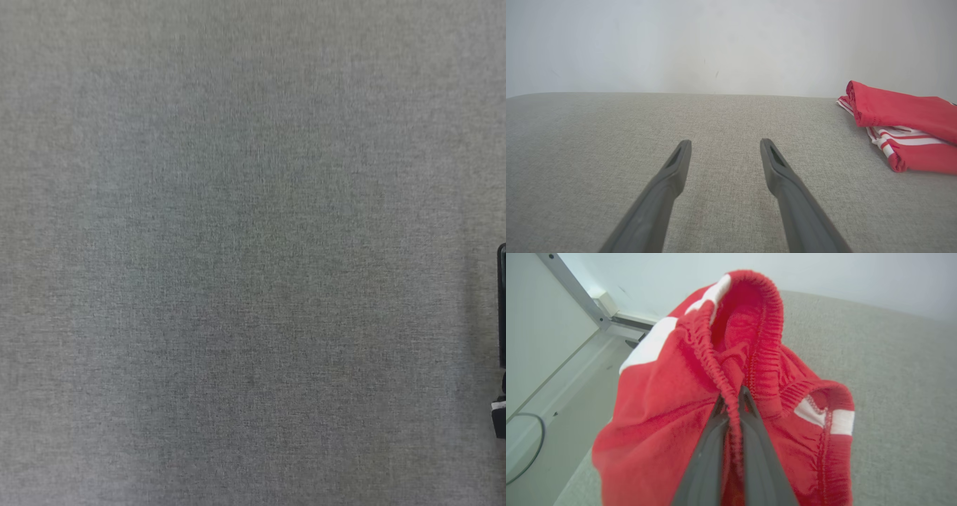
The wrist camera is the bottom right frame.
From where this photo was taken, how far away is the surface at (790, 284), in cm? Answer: ~36.1 cm
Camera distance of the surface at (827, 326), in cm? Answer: ~23.2 cm
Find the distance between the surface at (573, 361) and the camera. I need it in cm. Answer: ~63.4 cm
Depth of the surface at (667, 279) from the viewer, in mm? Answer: ~464 mm
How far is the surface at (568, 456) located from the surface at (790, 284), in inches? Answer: ~31.4 in
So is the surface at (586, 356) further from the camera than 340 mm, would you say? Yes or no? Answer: Yes
